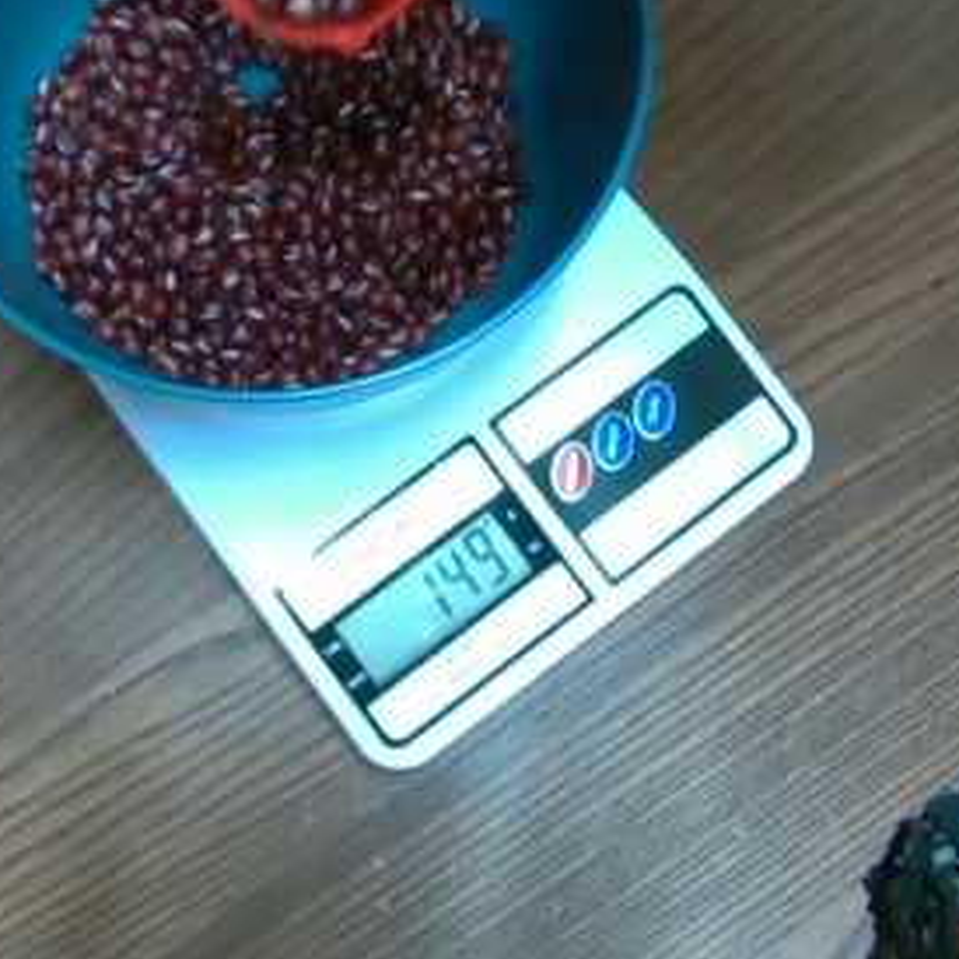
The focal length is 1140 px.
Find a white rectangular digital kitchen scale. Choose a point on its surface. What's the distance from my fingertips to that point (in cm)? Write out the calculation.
Where the fingertips would meet: pixel (332, 906), depth ~ 9.5 cm
White rectangular digital kitchen scale: pixel (446, 519), depth ~ 30.6 cm
Ahead = object depth - fingertip depth = 30.6 - 9.5 = 21.1 cm
Right of the fingertips ~ 2.8 cm
Down from the fingertips ~ -2.9 cm
Straight-line distance = sqrt(ahead**2 + right**2 + down**2) = sqrt(21.1**2 + 2.8**2 + (-2.9)**2) = 21.5 cm
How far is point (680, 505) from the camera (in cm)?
30.9
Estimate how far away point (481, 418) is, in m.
0.31
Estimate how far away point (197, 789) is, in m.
0.31
